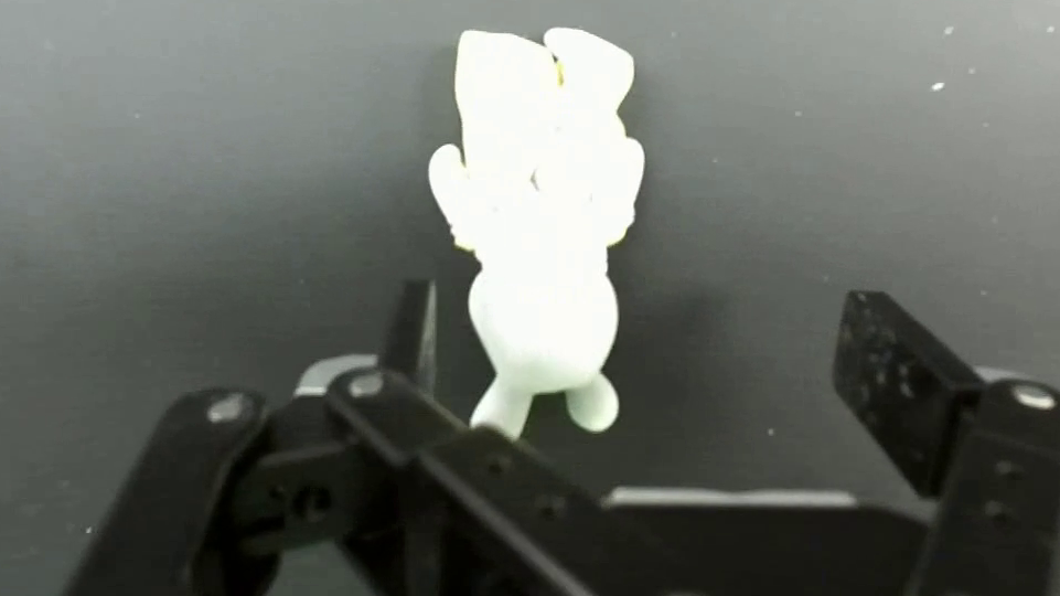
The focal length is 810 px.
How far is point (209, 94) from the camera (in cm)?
19.3
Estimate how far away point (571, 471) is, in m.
0.22
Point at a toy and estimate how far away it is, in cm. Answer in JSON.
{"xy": [537, 181], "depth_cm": 18.7}
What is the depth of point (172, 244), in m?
0.20
